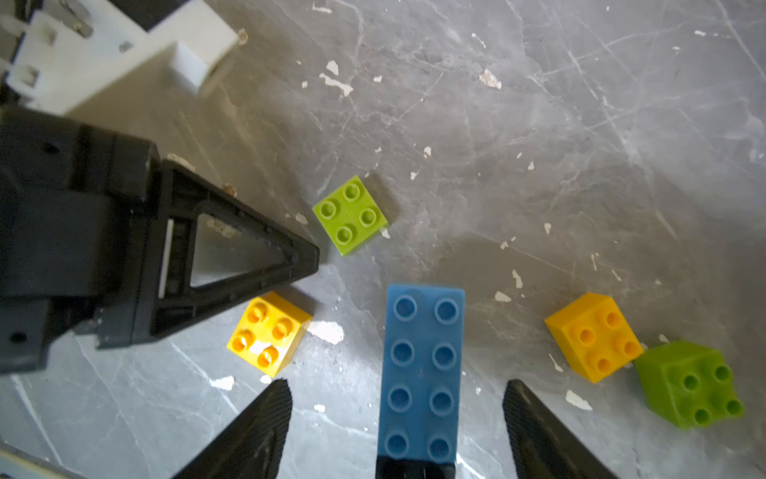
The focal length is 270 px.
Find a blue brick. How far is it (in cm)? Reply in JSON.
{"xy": [423, 364], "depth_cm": 9.3}
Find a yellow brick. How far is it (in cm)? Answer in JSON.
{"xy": [270, 331], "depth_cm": 14.6}
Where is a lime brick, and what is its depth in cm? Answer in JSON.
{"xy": [350, 213], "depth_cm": 15.2}
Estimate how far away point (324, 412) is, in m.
0.165
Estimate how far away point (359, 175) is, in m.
0.174
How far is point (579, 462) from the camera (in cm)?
6.0
